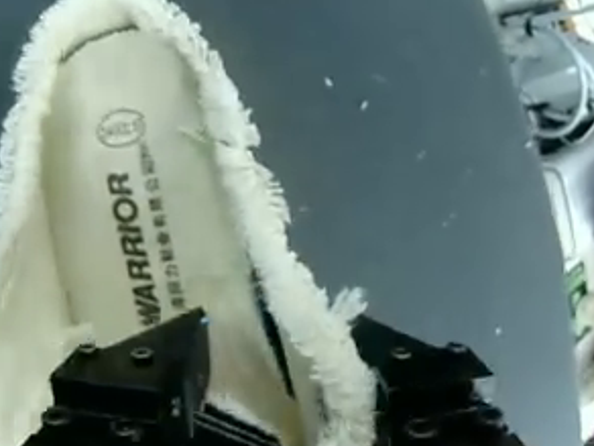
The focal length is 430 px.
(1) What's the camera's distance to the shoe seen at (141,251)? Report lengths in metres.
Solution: Approx. 0.128 m
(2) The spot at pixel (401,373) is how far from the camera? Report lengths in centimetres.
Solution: Approx. 9.5 cm
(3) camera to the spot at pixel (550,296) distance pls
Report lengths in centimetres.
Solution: Approx. 21.4 cm
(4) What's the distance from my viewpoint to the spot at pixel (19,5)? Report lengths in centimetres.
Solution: Approx. 13.5 cm
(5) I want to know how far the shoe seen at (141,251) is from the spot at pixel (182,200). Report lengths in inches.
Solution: Approx. 0.8 in
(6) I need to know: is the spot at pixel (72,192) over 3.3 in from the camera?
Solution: Yes
